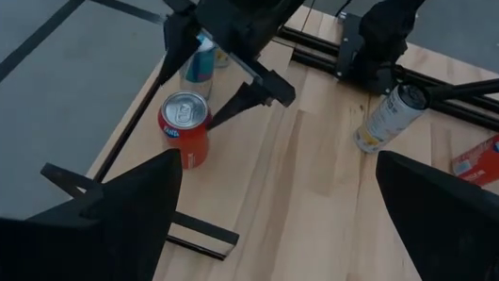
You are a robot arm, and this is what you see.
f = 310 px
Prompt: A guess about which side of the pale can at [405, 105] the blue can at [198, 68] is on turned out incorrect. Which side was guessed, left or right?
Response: right

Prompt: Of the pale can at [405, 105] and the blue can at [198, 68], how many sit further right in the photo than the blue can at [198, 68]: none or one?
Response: one

